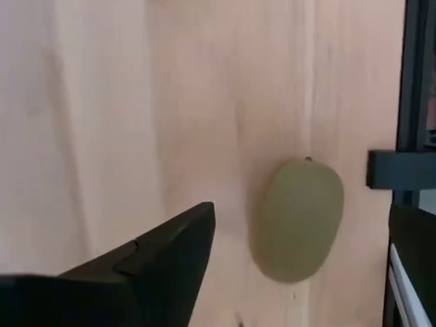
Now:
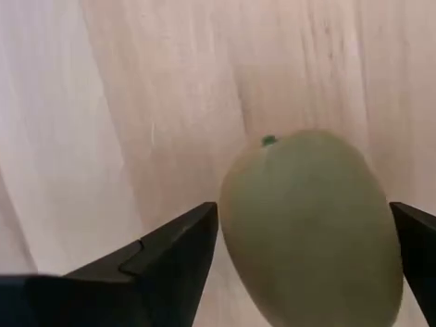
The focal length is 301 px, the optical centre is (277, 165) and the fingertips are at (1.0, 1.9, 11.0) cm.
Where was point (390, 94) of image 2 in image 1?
[326, 133]
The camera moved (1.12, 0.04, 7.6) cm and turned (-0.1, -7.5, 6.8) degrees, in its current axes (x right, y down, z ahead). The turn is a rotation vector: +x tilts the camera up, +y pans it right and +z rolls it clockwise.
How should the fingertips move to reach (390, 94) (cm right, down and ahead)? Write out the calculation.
Same point in image 1: (326, 133)
Lens distortion: small
With the camera's turn undone = (326, 133) rotated by (0.1, 7.5, -6.8) degrees = (363, 123)
Shift in y = 123 - 94 = 29 px
Pixels from centre = 123 - 165 = -42 px
Depth = (focal length * move down - pixels from centre * move ahead) / shift = (301 * 0.04 - (-42) * 7.6) / 29 = (12.04 - (-319.2)) / 29 = 331.24 / 29 = 11.4 cm
Right of the camera = (x - centre x) * depth / focal length = (390 - 277) * 11.4 / 301 = 4.3 cm
Down from the camera = (y - centre y) * depth / focal length = (94 - 165) * 11.4 / 301 = -2.7 cm
From the fingertips = (right, down, depth) - fingertips = (4.3, -2.7, 11.4) - (1.0, 1.9, 11.0) = (3.3, -4.6, 0.4) cm
Between the fingers? no
